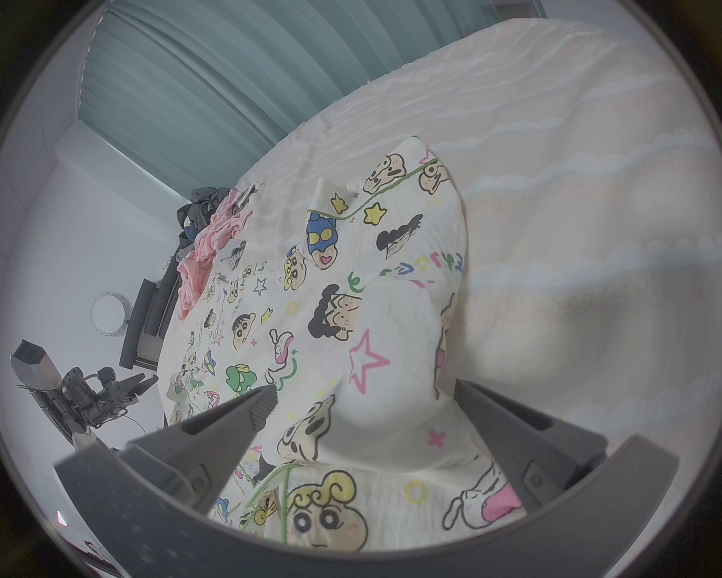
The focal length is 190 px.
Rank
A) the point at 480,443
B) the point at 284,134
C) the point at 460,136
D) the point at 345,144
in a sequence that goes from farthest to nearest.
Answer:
the point at 284,134 > the point at 345,144 > the point at 460,136 > the point at 480,443

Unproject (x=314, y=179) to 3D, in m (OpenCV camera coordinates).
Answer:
(-0.080, -0.190, 0.307)

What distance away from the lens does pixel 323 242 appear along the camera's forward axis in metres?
0.183

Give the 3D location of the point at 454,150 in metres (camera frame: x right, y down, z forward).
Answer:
(0.090, -0.133, 0.151)

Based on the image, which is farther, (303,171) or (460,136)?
(303,171)

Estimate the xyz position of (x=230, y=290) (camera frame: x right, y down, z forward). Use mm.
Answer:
(-212, 2, 282)

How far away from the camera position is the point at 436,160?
0.151 m

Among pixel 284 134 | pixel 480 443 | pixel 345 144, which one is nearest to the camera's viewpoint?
pixel 480 443

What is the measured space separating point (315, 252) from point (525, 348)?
177 millimetres

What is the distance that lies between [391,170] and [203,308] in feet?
1.599

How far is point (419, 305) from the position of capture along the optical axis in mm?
78

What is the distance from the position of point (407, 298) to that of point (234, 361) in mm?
210

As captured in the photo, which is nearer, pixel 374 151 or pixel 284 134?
pixel 374 151

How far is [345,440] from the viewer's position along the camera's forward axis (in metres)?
0.072

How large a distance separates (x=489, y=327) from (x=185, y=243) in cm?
106.2

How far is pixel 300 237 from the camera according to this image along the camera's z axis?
244 mm

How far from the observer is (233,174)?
4.844 feet

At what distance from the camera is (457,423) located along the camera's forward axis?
7.4 centimetres

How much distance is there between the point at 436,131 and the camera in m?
0.179

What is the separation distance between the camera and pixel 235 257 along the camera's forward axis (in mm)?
375

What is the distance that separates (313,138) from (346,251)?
539 millimetres

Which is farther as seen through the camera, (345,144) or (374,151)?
(345,144)

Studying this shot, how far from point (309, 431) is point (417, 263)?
98 mm
